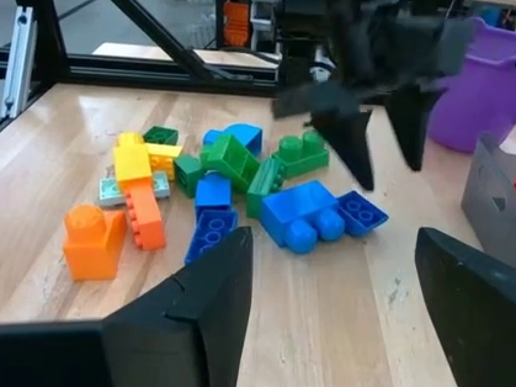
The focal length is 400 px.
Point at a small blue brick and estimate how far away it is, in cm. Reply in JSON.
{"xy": [214, 186], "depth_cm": 37.2}
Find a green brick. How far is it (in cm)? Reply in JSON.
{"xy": [302, 153], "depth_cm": 44.2}
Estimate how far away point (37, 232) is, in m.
0.344
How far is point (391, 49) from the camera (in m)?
0.287
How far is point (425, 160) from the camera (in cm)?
49.9
